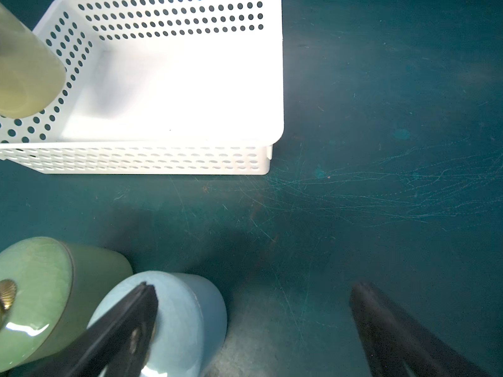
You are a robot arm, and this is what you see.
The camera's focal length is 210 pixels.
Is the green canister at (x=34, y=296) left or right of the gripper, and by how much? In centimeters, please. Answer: I'd say 15.2 centimeters left.
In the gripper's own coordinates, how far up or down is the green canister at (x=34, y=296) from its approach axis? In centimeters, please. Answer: It's 4.7 centimeters down in the gripper's frame.
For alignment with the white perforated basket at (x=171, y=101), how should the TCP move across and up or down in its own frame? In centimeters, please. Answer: You'd move 12.5 centimeters left and 4.4 centimeters up.
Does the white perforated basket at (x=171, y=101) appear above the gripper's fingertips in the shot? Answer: Yes.
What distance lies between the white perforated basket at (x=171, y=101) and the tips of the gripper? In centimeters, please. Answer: Distance is 31.5 centimeters.
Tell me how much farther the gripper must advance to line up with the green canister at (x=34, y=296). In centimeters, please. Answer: Estimated 3.5 centimeters.
